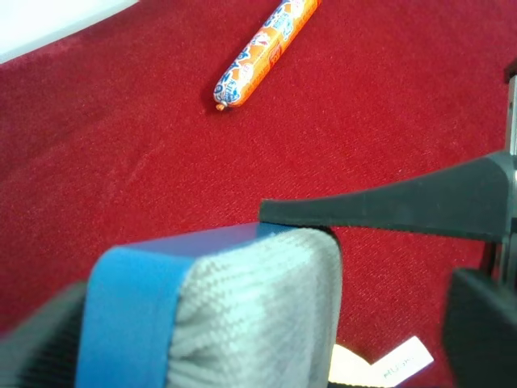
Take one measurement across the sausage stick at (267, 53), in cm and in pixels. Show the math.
Physical span ≈ 3.0 cm
Endpoints: (251, 40), (277, 61)
Span in pixels = √((277 − 251)² + (61 − 40)²) = 33 px
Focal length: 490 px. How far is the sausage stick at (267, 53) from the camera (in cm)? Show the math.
Depth = focal length × physical span ÷ span in pixels = 490 × 3.0 ÷ 33 = 44.5 cm
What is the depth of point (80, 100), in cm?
39.3
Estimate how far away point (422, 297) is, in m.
0.412
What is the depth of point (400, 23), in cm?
51.5
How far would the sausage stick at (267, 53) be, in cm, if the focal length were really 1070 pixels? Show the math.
Depth = focal length × physical span ÷ span in pixels = 1070 × 3.0 ÷ 33 = 97.3 cm
